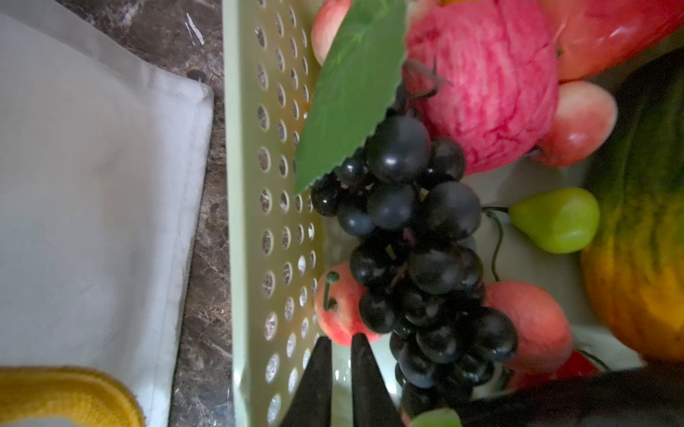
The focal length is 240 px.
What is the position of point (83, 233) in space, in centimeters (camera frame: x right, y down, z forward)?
(-13.4, 1.1, 12.4)

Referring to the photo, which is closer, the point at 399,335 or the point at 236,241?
the point at 236,241

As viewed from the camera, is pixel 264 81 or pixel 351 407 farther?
pixel 351 407

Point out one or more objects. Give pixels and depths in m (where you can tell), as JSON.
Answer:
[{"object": "grapes", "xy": [414, 236]}, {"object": "green basket", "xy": [244, 184], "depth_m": 0.078}]

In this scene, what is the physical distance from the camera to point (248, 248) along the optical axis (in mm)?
79

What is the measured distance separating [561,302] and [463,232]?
11.4cm

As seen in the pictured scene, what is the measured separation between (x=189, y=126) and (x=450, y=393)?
0.214 metres

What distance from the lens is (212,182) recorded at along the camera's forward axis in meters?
0.174

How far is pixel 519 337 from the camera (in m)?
0.103

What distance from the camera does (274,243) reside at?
0.310ft

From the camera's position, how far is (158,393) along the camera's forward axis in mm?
181

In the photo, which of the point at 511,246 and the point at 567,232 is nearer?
the point at 567,232

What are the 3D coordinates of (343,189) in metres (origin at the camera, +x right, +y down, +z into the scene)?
(0.001, -0.009, 0.108)

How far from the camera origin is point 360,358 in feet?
0.254

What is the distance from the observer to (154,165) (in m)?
0.163

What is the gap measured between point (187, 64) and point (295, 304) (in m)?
0.182

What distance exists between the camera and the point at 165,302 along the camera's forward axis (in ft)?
0.574

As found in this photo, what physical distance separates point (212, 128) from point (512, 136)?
182 millimetres
